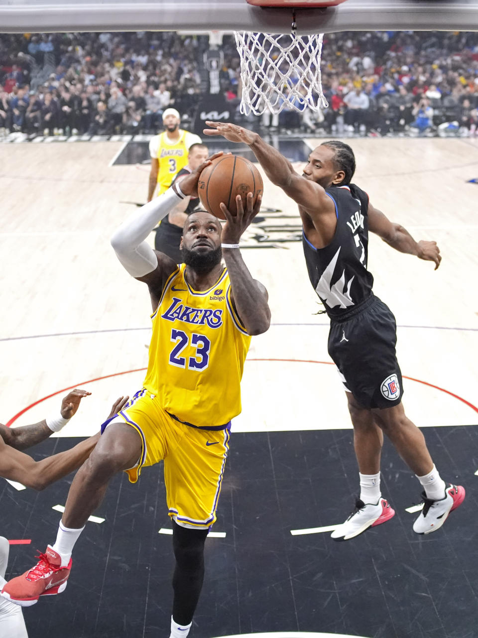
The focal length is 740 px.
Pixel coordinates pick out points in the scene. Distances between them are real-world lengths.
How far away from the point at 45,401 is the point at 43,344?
4.25 feet

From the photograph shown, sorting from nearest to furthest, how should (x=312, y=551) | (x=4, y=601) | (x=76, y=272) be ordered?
(x=4, y=601), (x=312, y=551), (x=76, y=272)

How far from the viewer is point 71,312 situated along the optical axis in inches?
329

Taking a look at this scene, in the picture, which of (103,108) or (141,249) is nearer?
(141,249)

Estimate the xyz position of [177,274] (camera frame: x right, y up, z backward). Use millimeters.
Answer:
(-328, 239, -3939)

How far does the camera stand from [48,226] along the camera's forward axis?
38.9 feet

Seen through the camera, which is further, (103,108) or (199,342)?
(103,108)

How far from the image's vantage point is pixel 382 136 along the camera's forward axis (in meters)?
20.0

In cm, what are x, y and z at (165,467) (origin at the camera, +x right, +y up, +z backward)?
(-38, -77, -381)

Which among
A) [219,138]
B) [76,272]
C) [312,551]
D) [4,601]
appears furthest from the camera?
[219,138]

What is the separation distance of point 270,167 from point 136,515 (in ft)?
8.36

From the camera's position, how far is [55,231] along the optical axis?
38.0ft

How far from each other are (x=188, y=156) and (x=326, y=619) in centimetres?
481

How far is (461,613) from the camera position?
3951 millimetres

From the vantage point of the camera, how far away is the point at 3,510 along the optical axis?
486cm

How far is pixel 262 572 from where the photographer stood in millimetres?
4312

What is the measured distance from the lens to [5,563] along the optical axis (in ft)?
11.8

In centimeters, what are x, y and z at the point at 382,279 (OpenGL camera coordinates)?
(180, 50, -930)

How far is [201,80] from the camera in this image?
22281mm

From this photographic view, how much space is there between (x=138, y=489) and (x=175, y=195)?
235 centimetres

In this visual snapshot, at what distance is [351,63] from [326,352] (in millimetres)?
17492

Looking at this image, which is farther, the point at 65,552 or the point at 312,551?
the point at 312,551

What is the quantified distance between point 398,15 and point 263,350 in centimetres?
403
